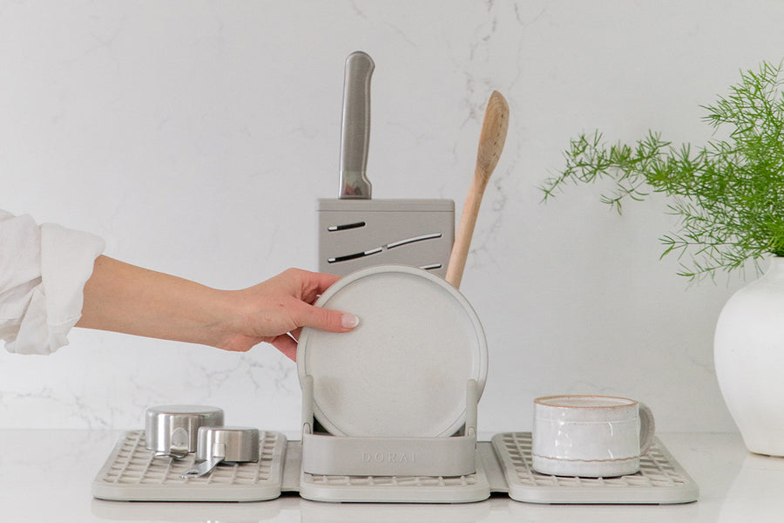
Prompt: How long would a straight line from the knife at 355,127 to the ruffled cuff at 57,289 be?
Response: ~0.33 meters

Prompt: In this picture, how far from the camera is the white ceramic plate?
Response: ~1.22 meters

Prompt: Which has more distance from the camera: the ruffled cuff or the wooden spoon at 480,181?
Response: the wooden spoon

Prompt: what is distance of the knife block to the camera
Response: ~1.33 meters

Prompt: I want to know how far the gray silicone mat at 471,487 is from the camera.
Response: ~1.16 meters

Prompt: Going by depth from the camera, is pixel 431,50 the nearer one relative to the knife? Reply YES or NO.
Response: NO

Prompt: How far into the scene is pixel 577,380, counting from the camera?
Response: ~1.55 meters

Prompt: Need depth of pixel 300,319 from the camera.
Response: ~1.22 meters

